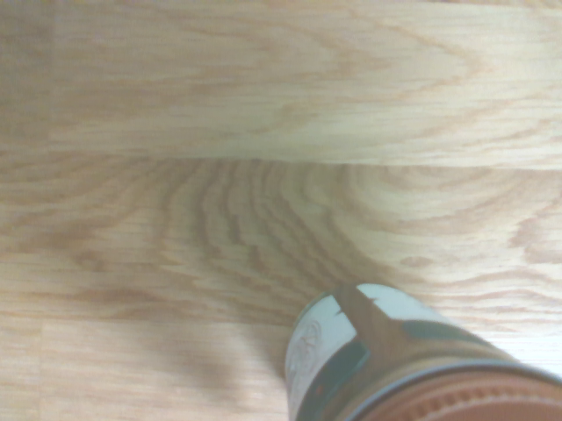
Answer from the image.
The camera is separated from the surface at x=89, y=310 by 16.1 centimeters.
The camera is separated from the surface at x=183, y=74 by 16.1 centimeters.
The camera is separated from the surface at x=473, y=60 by 16.3 centimeters.
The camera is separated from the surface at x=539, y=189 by 16.4 centimeters.
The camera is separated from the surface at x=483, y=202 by 16.4 centimeters.
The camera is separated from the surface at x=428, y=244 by 16.3 centimeters.
